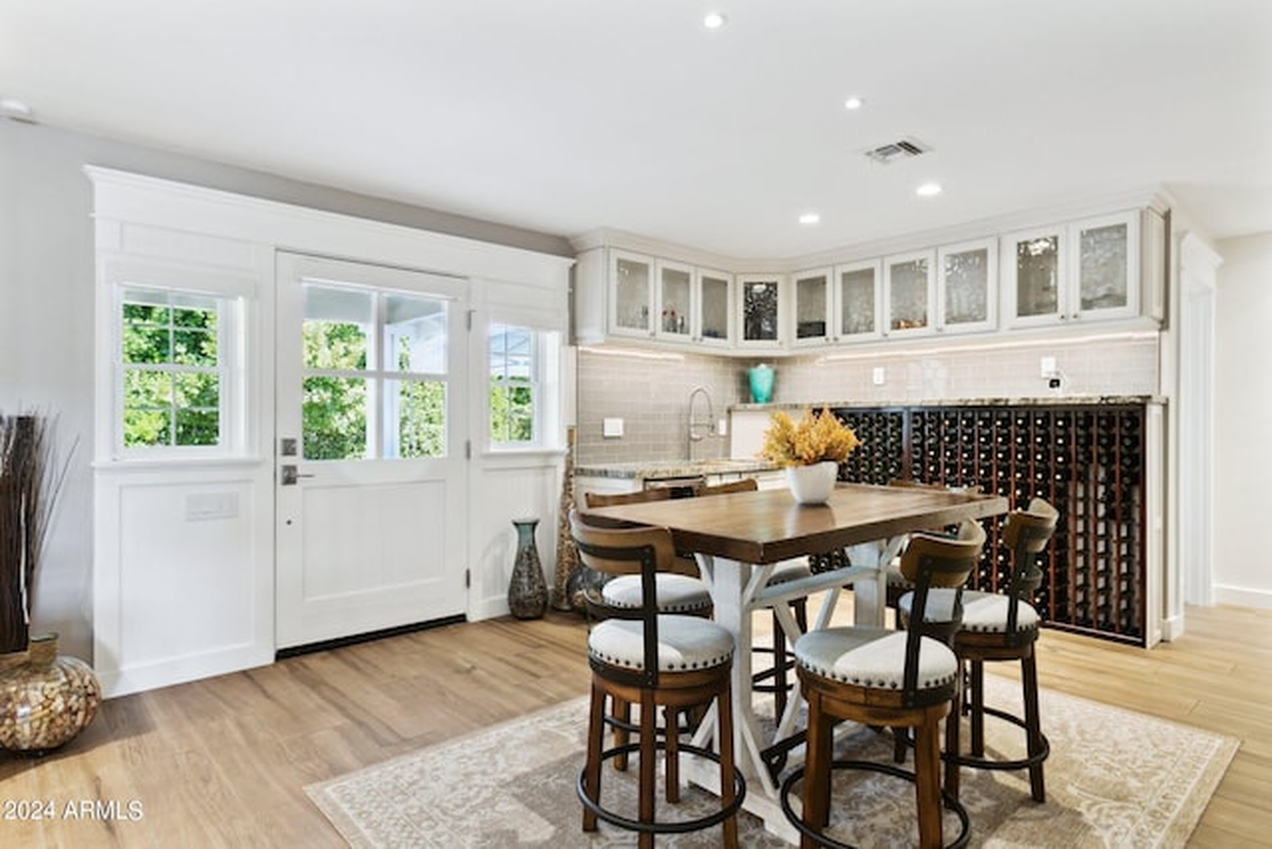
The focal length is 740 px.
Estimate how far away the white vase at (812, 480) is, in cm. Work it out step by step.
Edges: (787, 480), (837, 480)
Physical size ≈ 19.5 cm
Size in pixels = 837 − 787 = 50 px
Distance = focal length × physical size ÷ size in pixels = 740 × 19.5 ÷ 50 = 288.6 cm
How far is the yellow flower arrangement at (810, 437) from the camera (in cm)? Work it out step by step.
Edges: (761, 448), (859, 441)
Physical size ≈ 37.9 cm
Size in pixels = √((859 − 761)² + (448 − 441)²) = 98 px
Distance = focal length × physical size ÷ size in pixels = 740 × 37.9 ÷ 98 = 286.2 cm
